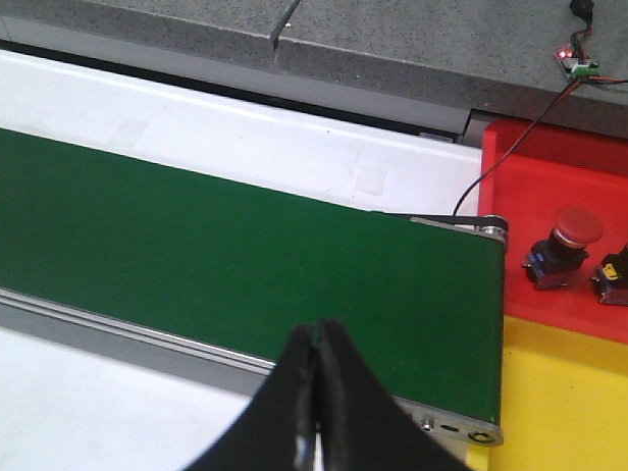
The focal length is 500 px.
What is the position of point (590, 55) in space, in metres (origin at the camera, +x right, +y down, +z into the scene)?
(0.287, -0.186, 0.515)

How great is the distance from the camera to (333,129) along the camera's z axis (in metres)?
0.576

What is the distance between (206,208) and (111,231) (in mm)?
74

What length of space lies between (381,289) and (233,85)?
1.151ft

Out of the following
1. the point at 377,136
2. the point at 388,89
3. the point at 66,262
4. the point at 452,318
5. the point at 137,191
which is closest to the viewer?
the point at 452,318

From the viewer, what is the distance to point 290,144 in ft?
1.830

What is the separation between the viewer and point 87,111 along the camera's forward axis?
580mm

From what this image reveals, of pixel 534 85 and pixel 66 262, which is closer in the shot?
pixel 66 262

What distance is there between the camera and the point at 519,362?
0.403m

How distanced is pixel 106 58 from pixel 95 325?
0.400m

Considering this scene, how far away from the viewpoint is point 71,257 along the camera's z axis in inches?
14.90

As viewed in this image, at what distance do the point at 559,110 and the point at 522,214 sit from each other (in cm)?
10.8

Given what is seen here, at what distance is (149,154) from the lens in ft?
1.775

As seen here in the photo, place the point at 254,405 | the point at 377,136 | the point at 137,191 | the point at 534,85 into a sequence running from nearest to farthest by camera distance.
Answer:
the point at 254,405, the point at 137,191, the point at 534,85, the point at 377,136

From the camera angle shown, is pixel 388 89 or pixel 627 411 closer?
pixel 627 411

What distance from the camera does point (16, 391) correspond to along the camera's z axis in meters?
0.384

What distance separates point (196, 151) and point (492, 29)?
0.352 m

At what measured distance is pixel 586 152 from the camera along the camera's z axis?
0.525 m

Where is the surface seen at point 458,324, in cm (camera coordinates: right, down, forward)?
(10.1, 6.2, 35.0)

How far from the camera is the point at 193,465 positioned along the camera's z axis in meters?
0.065

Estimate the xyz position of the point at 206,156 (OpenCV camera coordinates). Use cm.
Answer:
(-11.7, -8.6, 54.2)

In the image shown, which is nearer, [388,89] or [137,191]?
[137,191]

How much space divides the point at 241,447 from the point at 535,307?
0.423 metres
